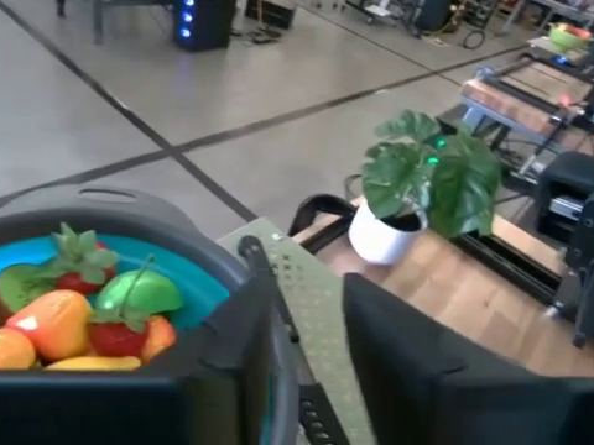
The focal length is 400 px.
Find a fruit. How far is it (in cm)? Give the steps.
Position in the image: (52, 319)
Endpoints: (37, 299), (76, 355)
Span in pixels = √((76 - 37)² + (355 - 299)²) = 68 px
Real span ≈ 3.1 cm
Distance = focal length × real span / span in pixels = 400 × 3.1 / 68 = 18.2 cm
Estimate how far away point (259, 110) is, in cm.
298.2
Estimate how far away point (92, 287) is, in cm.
21.0
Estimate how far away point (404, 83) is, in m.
4.159
